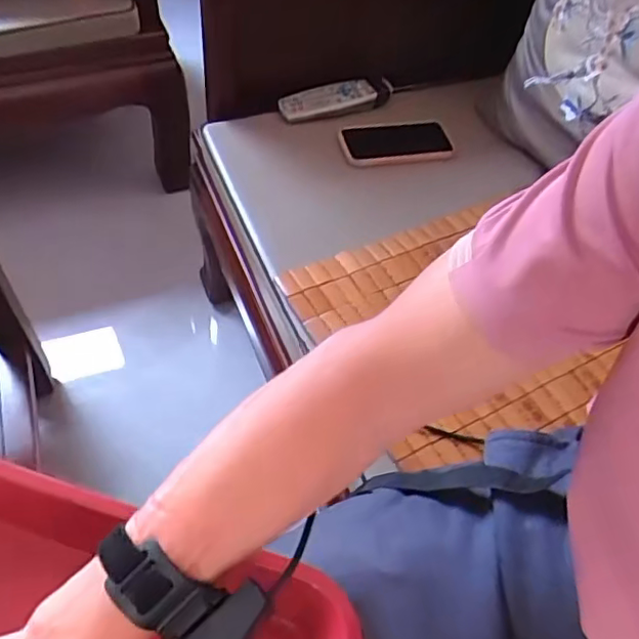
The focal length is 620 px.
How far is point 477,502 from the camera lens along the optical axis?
0.494 metres

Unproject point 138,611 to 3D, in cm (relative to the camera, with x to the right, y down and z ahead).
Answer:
(-9.8, 15.8, 33.6)

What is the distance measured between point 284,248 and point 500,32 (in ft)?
1.918

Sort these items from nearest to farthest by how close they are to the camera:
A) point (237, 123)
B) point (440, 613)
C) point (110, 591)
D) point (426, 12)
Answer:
point (110, 591) → point (440, 613) → point (237, 123) → point (426, 12)

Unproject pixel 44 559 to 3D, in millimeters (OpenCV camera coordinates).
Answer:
(-202, 176, 455)

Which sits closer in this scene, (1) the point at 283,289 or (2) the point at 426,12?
(1) the point at 283,289

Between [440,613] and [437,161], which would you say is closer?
[440,613]

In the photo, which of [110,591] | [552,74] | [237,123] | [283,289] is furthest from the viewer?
[237,123]

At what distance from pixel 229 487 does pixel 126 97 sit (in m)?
1.148

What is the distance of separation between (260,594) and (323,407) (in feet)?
0.373

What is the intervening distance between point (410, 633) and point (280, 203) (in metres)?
0.616

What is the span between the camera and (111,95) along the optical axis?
126.2 centimetres

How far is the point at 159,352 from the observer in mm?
1240

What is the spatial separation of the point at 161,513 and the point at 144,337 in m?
0.956

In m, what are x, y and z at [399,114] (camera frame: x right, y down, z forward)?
(0.127, -0.324, 0.979)

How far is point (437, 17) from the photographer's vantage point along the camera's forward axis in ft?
3.481

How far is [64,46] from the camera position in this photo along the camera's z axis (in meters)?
1.141

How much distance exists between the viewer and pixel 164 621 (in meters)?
0.343

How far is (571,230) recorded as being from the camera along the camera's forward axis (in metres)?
0.287

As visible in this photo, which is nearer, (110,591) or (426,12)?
(110,591)

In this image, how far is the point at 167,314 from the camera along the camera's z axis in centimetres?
131.1

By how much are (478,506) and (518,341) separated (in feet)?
0.770

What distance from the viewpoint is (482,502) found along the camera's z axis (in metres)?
0.493
